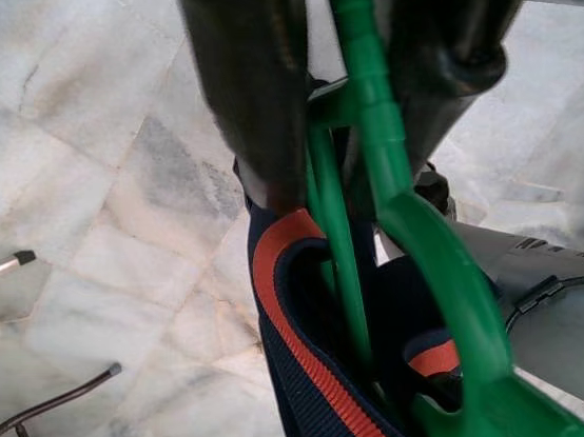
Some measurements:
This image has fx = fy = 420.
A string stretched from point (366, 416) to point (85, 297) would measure 984 mm.
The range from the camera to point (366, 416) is 74 mm.
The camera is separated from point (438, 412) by 69 mm.
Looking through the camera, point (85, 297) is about 923 mm away.
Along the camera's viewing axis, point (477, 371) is 64 mm out.
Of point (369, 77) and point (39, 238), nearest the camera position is point (369, 77).
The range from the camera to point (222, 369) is 1040 mm.
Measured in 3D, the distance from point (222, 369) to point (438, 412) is 1051 mm.
